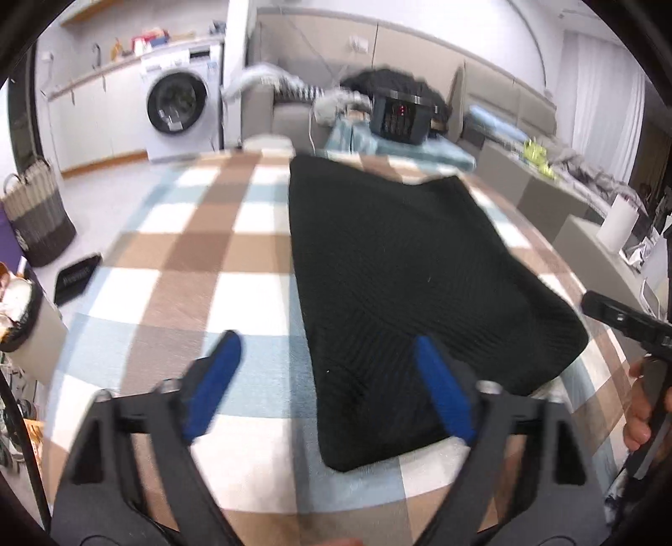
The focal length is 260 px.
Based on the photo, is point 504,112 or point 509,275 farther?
point 504,112

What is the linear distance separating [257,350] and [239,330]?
0.023 meters

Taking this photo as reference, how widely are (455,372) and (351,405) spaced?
0.083 metres

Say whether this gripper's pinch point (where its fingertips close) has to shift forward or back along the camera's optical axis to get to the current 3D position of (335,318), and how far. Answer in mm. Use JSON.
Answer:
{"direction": "forward", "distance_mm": 52}

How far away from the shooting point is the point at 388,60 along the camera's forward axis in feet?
7.066

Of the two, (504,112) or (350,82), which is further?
(504,112)

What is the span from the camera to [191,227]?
0.274 m

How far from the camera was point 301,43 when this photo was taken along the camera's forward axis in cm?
183.4

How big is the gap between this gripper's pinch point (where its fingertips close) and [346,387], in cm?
4.7

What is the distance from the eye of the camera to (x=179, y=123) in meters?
1.485

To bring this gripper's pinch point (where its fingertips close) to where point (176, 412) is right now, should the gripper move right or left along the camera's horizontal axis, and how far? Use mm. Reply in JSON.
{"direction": "left", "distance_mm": 42}

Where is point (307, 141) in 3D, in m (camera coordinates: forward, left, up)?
(1.621, 0.136, 0.806)

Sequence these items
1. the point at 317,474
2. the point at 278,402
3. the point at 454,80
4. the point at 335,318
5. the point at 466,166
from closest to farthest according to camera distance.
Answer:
1. the point at 317,474
2. the point at 278,402
3. the point at 335,318
4. the point at 466,166
5. the point at 454,80

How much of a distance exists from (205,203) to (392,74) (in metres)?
2.152

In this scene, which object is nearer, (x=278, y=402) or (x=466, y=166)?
(x=278, y=402)

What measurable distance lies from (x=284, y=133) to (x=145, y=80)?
4.043 feet

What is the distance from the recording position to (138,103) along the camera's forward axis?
136.1 centimetres

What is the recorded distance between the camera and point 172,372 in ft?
0.491

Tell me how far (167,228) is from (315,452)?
28.2 centimetres

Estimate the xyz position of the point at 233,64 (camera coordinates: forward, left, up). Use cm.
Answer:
(136.7, 67.4, 141.2)

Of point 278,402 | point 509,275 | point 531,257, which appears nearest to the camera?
point 278,402

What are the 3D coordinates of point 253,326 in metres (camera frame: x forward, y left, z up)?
(0.192, 0.058, -0.051)

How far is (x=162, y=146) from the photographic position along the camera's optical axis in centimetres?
161.9

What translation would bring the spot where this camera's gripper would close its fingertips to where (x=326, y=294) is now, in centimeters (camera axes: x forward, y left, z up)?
(6.7, 0.0, 0.9)

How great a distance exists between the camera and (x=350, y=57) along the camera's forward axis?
2076 mm

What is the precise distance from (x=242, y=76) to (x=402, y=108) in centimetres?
104.6

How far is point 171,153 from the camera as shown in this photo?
5.521ft
